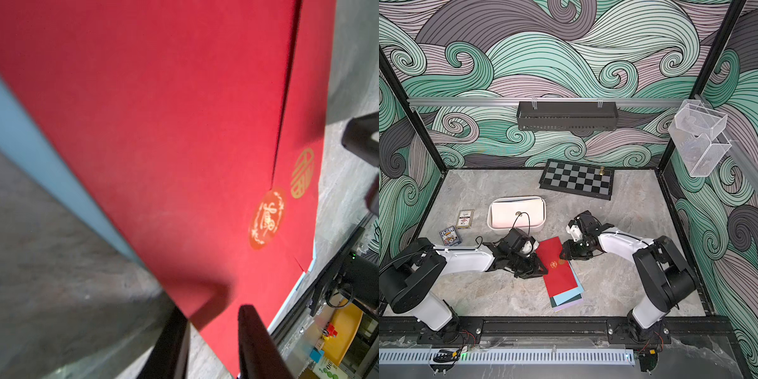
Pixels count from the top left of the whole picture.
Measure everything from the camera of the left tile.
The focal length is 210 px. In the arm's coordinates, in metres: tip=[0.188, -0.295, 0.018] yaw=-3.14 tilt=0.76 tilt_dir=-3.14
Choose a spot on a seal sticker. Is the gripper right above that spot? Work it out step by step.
Seal sticker: pixel (267, 218)
Spot straight below the gripper: (199, 298)
Error right in the picture: about 0.048 m
Error up in the picture: about 0.022 m
Picture right, in the arm's axes = (cos(yaw), sin(yaw)) = (cos(-3.14), sin(-3.14)) = (-1.000, -0.002)
Picture up, in the arm's axes = (-sin(yaw), cos(yaw)) = (0.002, -1.000)
Move = error right * picture right + error up * picture up = 0.048 * (-1.000, -0.002) + 0.022 * (0.002, -1.000) = (-0.048, -0.022) m
Goal = tip + move = (0.188, -0.295) + (-0.048, -0.022) = (0.140, -0.317) m
Length of the move = sqrt((-0.048)^2 + (-0.022)^2) = 0.053 m
Lined up (within 0.02 m)? 0.053 >= 0.02, so no
